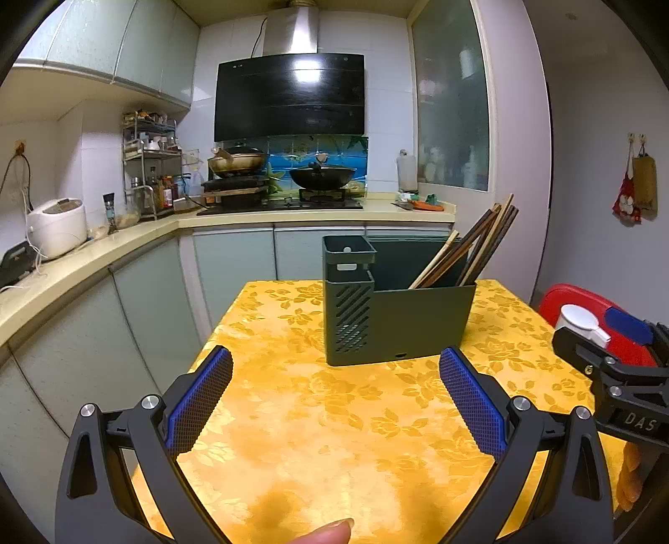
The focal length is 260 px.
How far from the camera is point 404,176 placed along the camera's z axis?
1378mm

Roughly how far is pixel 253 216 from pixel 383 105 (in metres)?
1.060

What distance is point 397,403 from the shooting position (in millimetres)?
277

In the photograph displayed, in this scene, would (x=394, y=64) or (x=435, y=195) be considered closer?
(x=435, y=195)

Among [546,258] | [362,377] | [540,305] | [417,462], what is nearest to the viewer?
[417,462]

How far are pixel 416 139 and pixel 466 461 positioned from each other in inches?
63.30

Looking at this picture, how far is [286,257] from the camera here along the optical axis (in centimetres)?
103.9

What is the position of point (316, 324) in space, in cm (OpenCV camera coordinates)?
(-3.1, 8.0, 44.5)

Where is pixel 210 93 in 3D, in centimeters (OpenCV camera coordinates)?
(-77.0, -115.4, 117.3)

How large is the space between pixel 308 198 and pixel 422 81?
99.8 centimetres

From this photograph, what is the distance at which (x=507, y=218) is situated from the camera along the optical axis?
0.303 meters

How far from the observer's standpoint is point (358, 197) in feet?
4.866

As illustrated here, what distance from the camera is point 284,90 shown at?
3.660ft

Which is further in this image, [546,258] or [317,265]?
[546,258]

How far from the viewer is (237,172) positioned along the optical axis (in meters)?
1.094

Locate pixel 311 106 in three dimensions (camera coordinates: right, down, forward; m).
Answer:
(-0.122, -0.924, 1.169)

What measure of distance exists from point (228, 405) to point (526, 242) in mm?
1040

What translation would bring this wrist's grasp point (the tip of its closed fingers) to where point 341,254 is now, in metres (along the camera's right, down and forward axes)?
(0.009, -0.061, 0.151)

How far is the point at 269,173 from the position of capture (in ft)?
4.645

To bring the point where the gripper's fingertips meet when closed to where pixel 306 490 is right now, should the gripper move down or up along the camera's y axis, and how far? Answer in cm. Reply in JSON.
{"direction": "down", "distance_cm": 15.7}

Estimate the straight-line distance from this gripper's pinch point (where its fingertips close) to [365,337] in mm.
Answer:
207

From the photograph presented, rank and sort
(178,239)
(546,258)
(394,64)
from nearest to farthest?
(178,239) < (394,64) < (546,258)

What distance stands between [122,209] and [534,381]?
5.228ft

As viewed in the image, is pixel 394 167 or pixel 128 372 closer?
pixel 128 372

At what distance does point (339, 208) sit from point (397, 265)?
0.788m

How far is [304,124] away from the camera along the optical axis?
47.53 inches

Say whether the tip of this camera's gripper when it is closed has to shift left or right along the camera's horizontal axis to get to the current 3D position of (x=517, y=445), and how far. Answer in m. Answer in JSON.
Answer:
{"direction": "right", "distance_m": 0.052}
